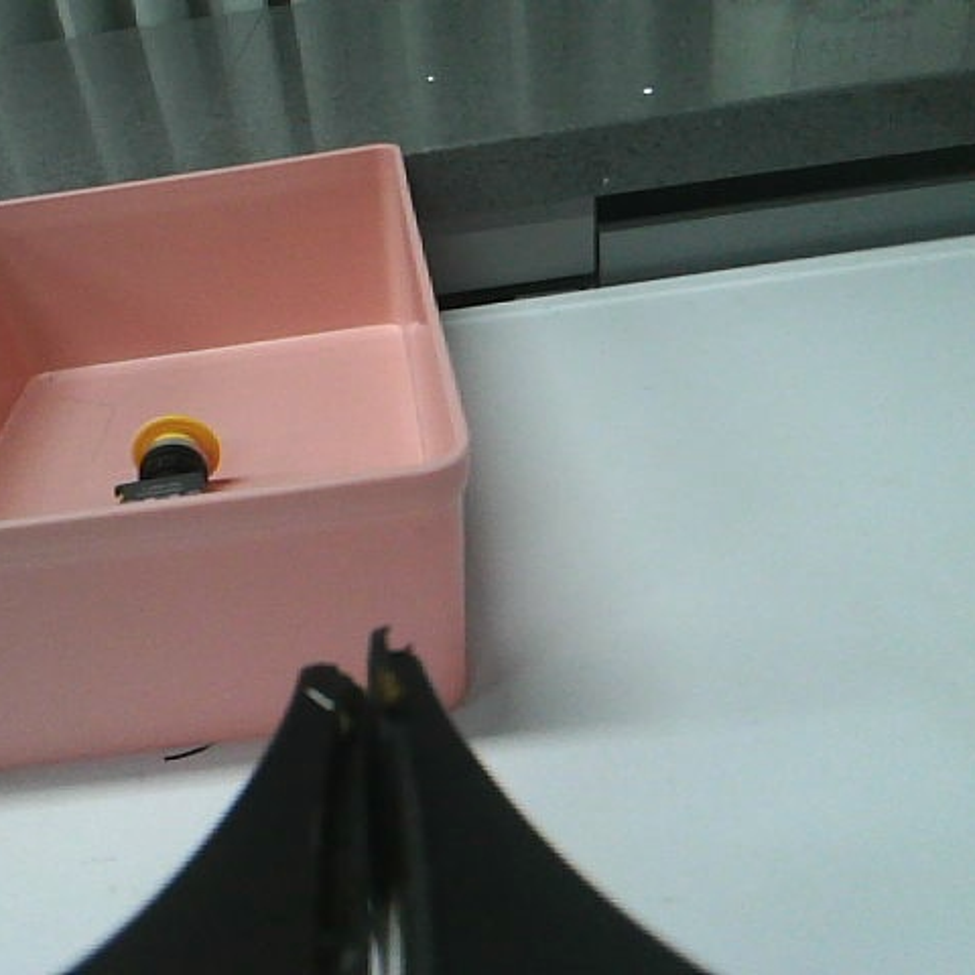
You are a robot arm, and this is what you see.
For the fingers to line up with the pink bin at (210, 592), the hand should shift four centimetres left.
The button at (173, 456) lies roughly thirty-two centimetres from the fingertips.
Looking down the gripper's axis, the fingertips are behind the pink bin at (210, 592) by sixteen centimetres.
